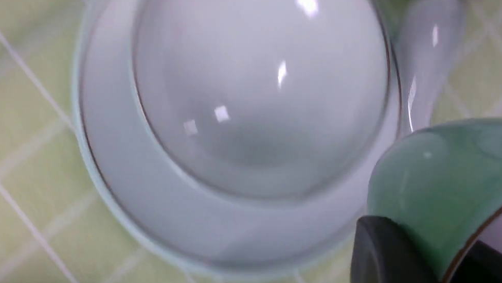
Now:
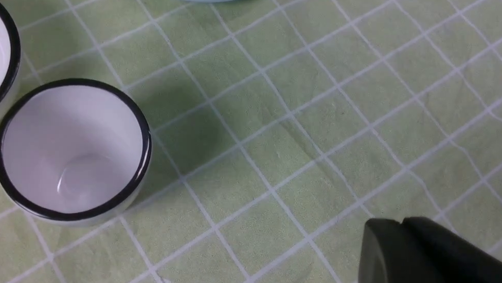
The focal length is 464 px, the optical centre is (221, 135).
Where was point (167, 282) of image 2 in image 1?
out of view
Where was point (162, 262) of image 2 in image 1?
out of view
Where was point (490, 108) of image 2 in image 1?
out of view
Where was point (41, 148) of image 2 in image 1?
out of view
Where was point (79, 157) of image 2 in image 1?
out of view
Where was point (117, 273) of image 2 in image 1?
out of view
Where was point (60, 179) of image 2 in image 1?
out of view
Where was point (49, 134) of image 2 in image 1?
out of view
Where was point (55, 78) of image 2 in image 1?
out of view
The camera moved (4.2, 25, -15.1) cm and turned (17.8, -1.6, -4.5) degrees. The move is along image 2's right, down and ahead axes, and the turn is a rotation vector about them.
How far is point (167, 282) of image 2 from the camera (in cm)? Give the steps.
Same point in image 1: out of view, so can't triangulate
Estimated depth ≈ 29.2 cm
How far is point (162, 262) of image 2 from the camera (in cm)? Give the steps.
Same point in image 1: out of view, so can't triangulate
Estimated depth ≈ 29.6 cm
